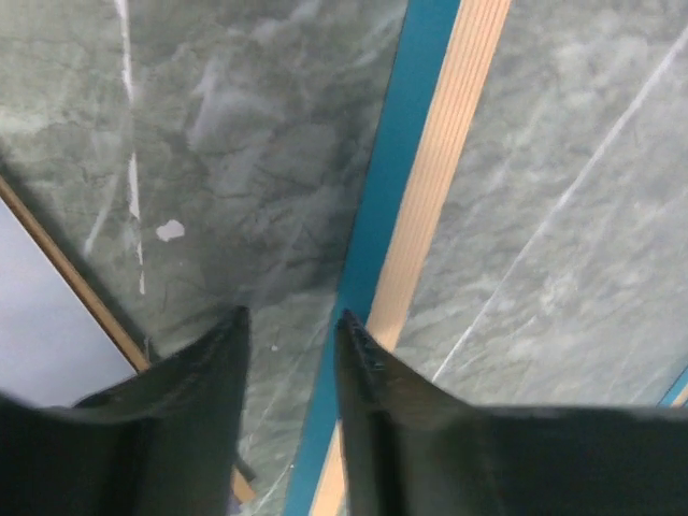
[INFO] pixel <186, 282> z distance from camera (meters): 0.134
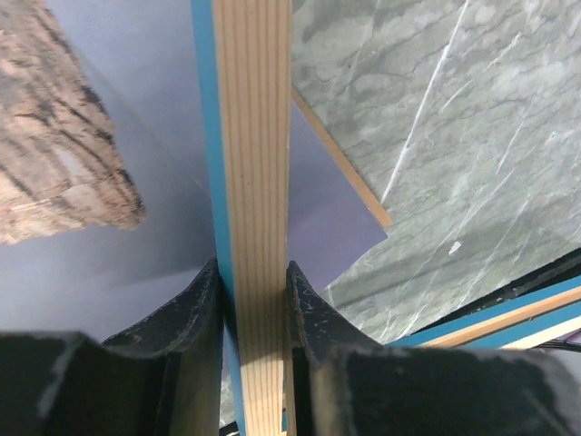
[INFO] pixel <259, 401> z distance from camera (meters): 0.145
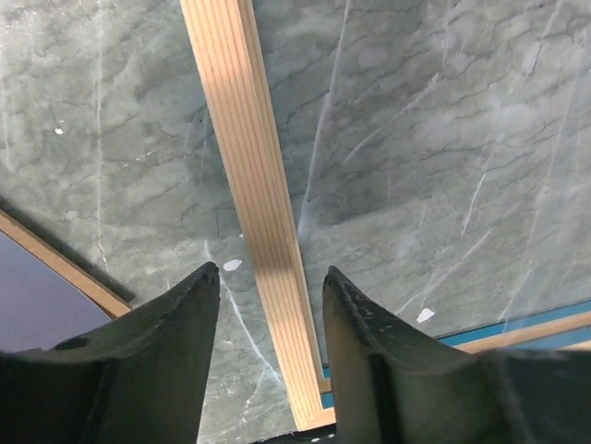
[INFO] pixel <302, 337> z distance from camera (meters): 0.171
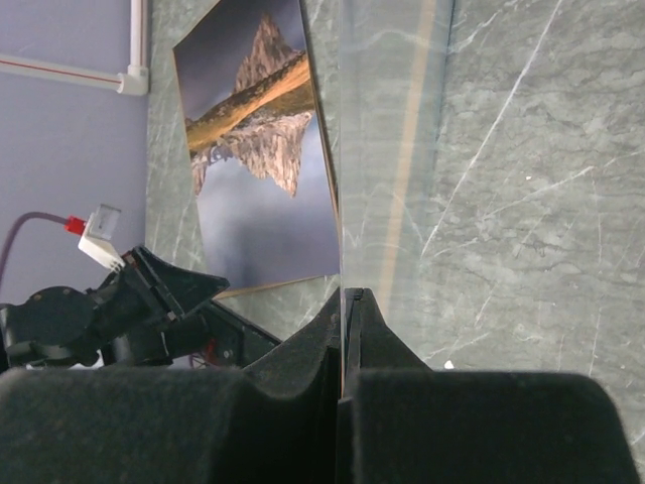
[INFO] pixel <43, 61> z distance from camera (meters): 0.741
